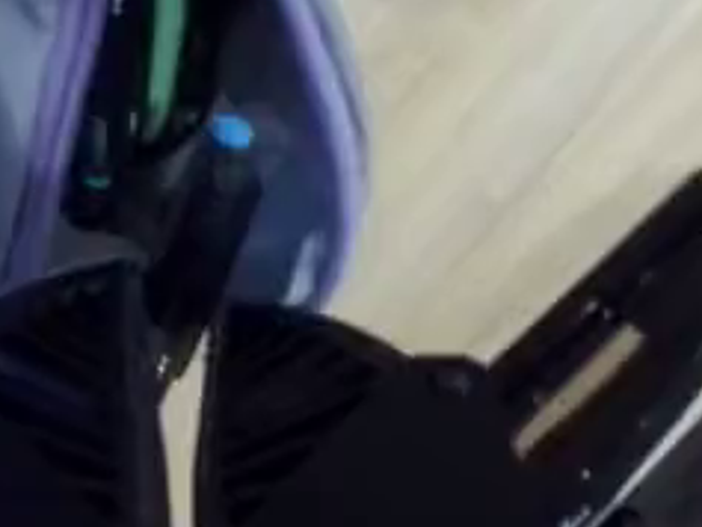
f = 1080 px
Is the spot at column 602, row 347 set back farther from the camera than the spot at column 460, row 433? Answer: Yep
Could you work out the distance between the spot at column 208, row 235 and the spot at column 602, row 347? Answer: 27.6 centimetres
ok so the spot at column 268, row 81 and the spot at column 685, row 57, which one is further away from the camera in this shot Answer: The spot at column 685, row 57
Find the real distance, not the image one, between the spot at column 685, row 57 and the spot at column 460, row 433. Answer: 29.6 centimetres
